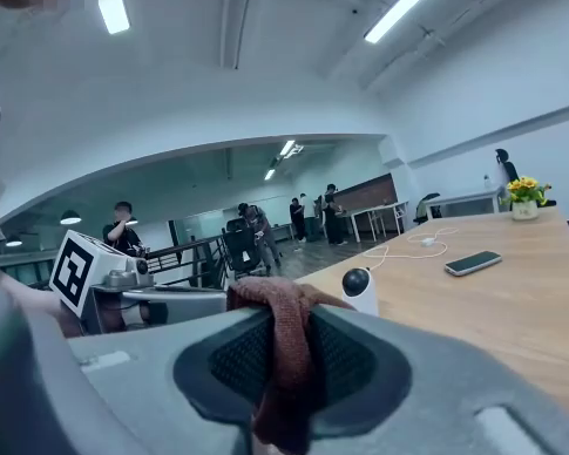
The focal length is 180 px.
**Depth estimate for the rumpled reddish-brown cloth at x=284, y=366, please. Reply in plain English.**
Maybe 0.09 meters.

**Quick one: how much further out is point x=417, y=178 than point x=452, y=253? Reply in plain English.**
Roughly 2.37 meters.

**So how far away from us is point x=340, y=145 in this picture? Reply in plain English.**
It's about 4.48 meters away.

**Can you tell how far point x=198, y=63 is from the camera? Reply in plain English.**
1.85 meters or so.

